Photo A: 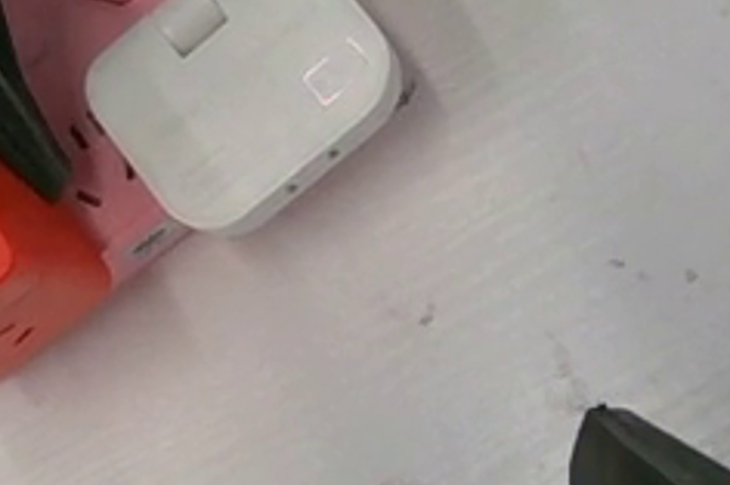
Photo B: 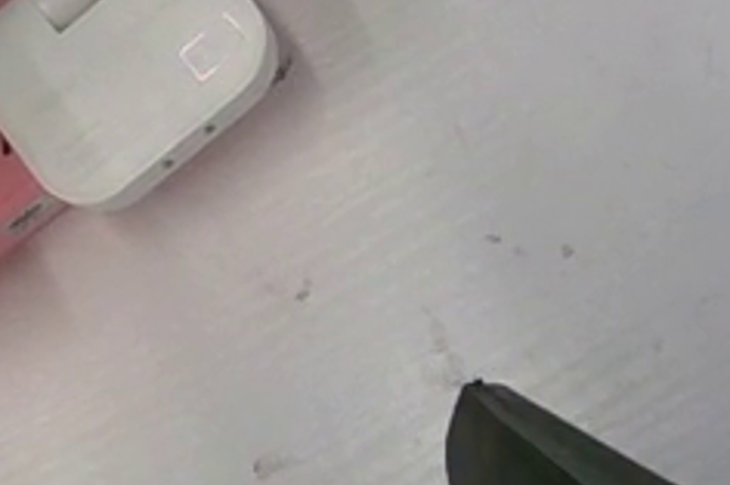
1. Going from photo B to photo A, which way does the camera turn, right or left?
Left
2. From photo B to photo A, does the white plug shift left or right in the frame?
Right
